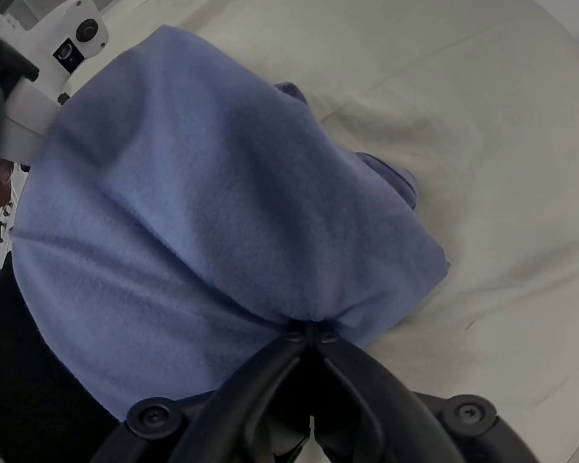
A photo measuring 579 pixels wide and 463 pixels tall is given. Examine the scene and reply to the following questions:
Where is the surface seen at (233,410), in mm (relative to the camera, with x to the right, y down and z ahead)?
(-17, 49, 50)

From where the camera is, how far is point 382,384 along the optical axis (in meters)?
0.056

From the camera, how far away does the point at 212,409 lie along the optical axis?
1.95 inches

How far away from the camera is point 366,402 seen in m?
0.050

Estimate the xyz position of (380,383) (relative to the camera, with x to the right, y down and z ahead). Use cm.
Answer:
(2.7, 4.8, 5.7)

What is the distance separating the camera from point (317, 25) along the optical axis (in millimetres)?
131

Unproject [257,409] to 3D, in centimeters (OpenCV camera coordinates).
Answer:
(-1.0, 5.1, 5.2)

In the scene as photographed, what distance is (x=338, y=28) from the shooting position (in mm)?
128

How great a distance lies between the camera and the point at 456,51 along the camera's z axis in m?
0.107

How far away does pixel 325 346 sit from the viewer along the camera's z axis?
82mm

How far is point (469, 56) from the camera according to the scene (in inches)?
4.12

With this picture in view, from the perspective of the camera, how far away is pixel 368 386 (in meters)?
0.057
